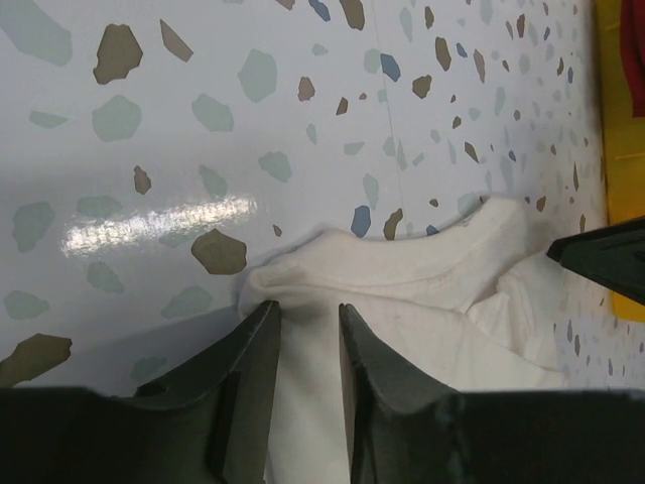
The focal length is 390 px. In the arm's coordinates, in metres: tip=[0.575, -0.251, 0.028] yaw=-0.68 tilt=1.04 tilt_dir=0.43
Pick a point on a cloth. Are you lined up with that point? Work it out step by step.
Cloth: at (456, 297)
Going straight down, the gripper lands at: (296, 308)
Error right in the picture ≈ 0.106 m
Error up in the picture ≈ -0.002 m
Picture right, in the arm's axes = (cos(yaw), sin(yaw)) = (cos(-0.68), sin(-0.68)) = (0.778, -0.629)
Picture up, in the arm's axes = (-sin(yaw), cos(yaw)) = (0.629, 0.778)
Move = error right · picture right + error up · picture up = 0.106 · (0.778, -0.629) + (-0.002) · (0.629, 0.778) = (0.081, -0.068) m
Goal = tip + move = (0.575, -0.251) + (0.081, -0.068) = (0.656, -0.319) m
Length of the move = √(0.081² + (-0.068)²) = 0.106 m
Lined up (within 0.02 m)? 0.106 ≥ 0.02, so no
